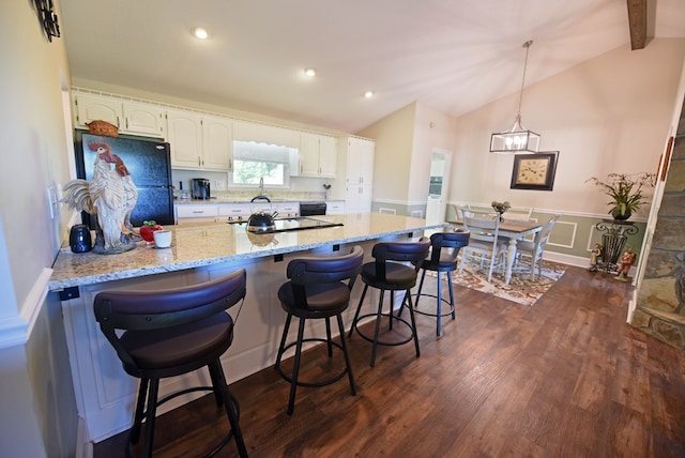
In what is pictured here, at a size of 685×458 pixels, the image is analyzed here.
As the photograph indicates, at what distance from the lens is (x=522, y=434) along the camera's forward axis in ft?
4.87

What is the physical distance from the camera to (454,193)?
20.0 feet

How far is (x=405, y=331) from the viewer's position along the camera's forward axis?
2.47 m

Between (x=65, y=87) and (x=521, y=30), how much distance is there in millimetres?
4850

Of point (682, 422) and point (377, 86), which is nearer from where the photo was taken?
point (682, 422)

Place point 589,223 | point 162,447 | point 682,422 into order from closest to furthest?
point 162,447 < point 682,422 < point 589,223

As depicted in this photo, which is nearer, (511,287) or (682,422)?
(682,422)

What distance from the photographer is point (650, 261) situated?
2537mm

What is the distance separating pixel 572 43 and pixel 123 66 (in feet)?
18.6

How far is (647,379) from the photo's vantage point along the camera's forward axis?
1959mm

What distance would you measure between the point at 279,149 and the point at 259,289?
141 inches

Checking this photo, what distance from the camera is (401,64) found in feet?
12.2

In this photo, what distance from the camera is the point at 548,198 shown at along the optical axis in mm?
4883

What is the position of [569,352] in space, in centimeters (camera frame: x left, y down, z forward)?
(-182, 99, 225)

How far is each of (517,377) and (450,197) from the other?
15.4 feet

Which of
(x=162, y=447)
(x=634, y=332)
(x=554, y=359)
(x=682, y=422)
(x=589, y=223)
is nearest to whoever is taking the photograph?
(x=162, y=447)

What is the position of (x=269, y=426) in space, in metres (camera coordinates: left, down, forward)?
(0.38, 1.04, 1.47)

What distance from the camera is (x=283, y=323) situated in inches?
76.4

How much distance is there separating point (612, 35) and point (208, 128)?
5.66 meters

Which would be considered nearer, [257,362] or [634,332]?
[257,362]

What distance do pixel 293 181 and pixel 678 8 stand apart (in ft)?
17.7

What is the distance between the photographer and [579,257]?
15.3ft

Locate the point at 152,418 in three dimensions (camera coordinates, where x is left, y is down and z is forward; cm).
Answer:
(69, 69, 101)
